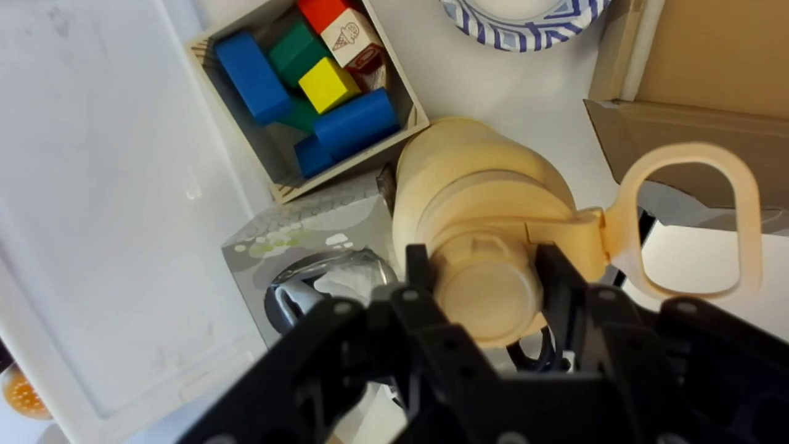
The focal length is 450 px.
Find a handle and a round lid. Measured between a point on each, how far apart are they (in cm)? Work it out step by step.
Handle: at (683, 153), depth ≈ 15.4 cm
Round lid: at (489, 288), depth ≈ 15.9 cm
Offset across the image ≈ 8.0 cm
Depth offset = 15.9 − 15.4 = 0.5 cm
Distance = √(offset across the image² + depth offset²) = √(8.0² + 0.5²) = 8.0 cm
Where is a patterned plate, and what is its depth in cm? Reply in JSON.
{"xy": [530, 34], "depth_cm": 35.3}
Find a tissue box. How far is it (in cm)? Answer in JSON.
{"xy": [335, 222], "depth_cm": 29.1}
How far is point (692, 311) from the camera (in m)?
0.12
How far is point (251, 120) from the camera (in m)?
0.37
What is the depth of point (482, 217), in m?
0.18
